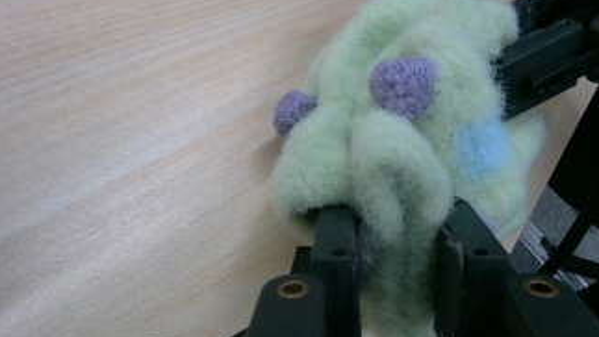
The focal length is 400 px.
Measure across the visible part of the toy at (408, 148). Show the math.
Physical size ~ 7.3 cm
Opposite edges: (305, 77), (517, 224)
Apparent size = sqrt((517 - 305)**2 + (224 - 77)**2) = 258 px
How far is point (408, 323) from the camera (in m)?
0.092
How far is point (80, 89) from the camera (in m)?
0.111
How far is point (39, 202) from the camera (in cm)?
9.6
